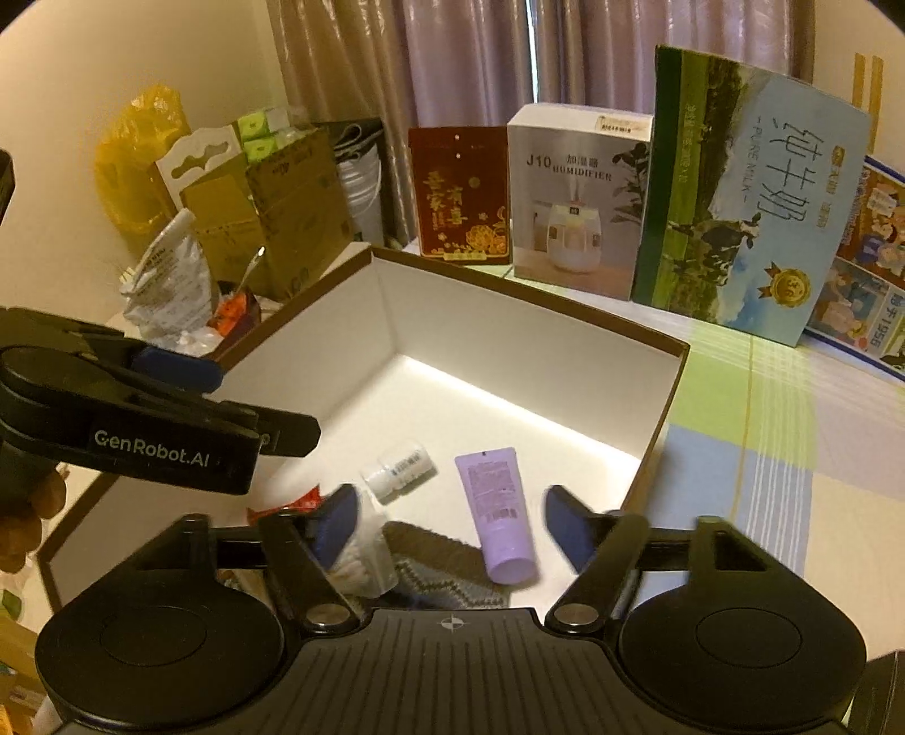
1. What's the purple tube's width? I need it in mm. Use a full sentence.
The width across the purple tube works out to 33 mm.
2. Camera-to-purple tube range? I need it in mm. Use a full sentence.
Seen from the camera, the purple tube lies at a depth of 249 mm.
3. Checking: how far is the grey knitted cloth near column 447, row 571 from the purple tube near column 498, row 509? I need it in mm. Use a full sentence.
Between the grey knitted cloth and the purple tube, the distance is 49 mm.
